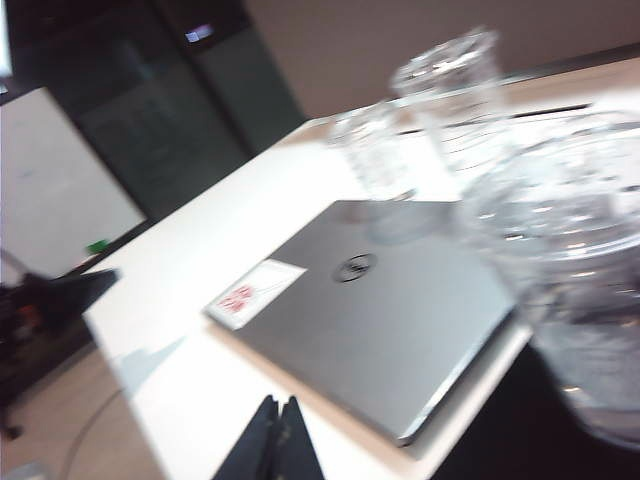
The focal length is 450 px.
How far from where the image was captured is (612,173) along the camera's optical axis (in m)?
0.165

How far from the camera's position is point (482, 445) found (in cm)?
24.1

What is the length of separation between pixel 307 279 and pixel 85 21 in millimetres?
2876

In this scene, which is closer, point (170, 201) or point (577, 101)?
point (577, 101)

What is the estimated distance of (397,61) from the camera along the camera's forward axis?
0.826 meters

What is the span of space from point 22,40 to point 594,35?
2.861m

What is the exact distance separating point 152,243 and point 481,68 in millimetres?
780

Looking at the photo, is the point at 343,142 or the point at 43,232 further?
the point at 43,232

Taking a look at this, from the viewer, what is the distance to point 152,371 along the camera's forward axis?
1.595ft

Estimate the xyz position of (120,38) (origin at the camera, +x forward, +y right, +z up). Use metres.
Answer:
(2.748, -1.234, 1.203)

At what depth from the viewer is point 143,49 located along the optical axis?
2834 mm

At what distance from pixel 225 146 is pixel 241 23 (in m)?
0.851

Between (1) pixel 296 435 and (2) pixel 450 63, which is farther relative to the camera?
(2) pixel 450 63

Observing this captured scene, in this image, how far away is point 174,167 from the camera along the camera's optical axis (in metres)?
3.053

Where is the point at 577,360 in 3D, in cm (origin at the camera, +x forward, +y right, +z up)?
(17.7, 9.8, -4.7)

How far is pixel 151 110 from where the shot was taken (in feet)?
9.574

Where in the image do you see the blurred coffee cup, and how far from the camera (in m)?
(575,260), 0.144 m

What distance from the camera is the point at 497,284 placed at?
31.4cm
